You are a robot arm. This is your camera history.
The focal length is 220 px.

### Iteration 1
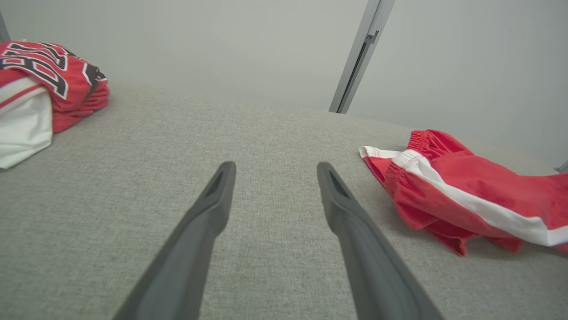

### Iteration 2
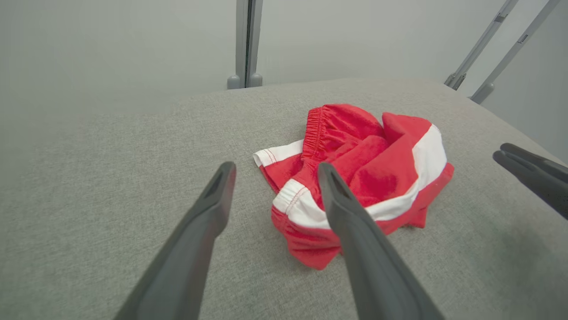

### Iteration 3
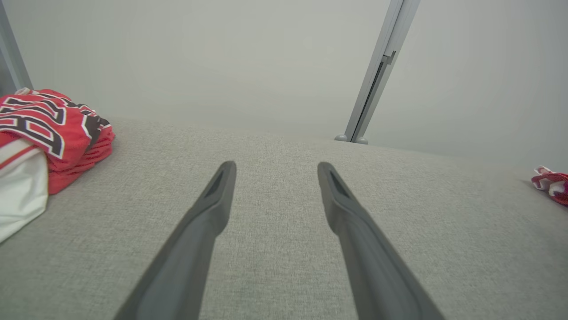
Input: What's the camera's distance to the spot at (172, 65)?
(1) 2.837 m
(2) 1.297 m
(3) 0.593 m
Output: (3) 0.593 m
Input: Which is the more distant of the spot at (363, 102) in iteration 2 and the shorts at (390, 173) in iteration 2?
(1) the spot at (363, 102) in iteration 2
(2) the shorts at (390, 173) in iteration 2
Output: (1) the spot at (363, 102) in iteration 2
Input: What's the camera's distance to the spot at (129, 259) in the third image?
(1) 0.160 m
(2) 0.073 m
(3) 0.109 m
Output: (1) 0.160 m
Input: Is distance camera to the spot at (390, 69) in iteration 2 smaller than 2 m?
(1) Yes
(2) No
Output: (1) Yes
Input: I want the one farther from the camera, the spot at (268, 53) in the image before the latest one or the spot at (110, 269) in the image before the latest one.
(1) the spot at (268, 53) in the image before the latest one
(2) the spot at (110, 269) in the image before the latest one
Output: (1) the spot at (268, 53) in the image before the latest one
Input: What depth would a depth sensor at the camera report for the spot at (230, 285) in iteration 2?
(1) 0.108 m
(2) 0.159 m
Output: (2) 0.159 m
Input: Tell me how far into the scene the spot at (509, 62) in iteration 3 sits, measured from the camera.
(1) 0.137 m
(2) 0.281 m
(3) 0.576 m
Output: (3) 0.576 m
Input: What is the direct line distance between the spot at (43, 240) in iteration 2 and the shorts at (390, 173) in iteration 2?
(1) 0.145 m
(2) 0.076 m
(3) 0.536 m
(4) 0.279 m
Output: (4) 0.279 m
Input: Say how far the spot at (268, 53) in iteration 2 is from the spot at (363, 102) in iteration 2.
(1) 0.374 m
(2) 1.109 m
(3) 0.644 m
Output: (1) 0.374 m
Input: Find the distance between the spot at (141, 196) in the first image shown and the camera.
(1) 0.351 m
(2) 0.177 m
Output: (2) 0.177 m
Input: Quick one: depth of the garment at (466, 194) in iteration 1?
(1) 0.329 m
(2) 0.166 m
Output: (2) 0.166 m
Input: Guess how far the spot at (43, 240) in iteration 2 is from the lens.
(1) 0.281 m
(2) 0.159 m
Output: (2) 0.159 m
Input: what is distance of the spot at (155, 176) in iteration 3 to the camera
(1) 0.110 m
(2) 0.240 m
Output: (2) 0.240 m
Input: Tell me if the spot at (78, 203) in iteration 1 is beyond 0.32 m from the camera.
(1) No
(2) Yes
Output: (1) No
